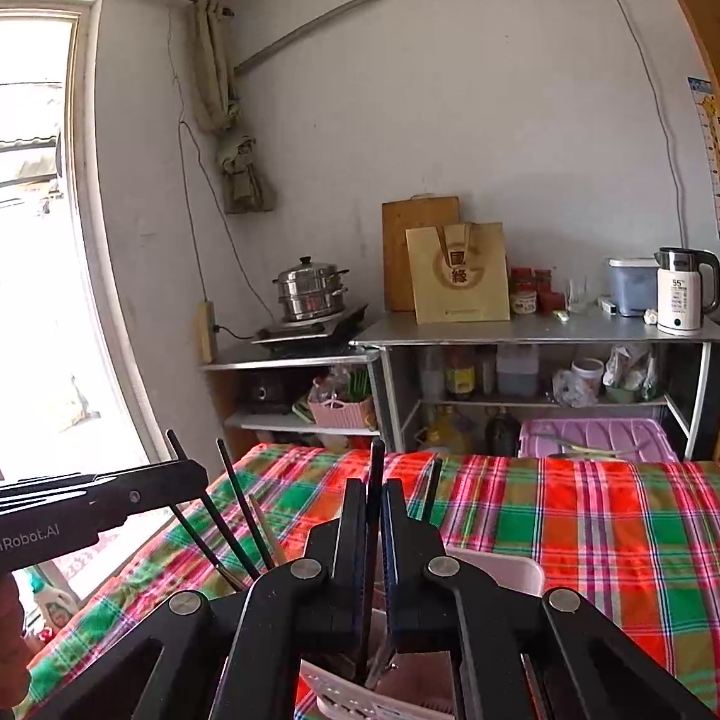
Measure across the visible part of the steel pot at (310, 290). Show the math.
Actual size ≈ 23.8 cm
Edge pixels: (278, 294), (342, 280)
Size in pixels = √((342 - 278)² + (294 - 280)²) = 66 px
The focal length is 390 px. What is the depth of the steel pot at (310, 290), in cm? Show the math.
Distance from the camera = focal length × actual size / size in pixels = 390 × 23.8 / 66 = 140.6 cm
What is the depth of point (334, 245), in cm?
155.2
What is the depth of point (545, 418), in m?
1.34
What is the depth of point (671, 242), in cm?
104.1
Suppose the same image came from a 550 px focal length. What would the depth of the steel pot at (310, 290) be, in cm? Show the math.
Distance from the camera = focal length × actual size / size in pixels = 550 × 23.8 / 66 = 198.3 cm
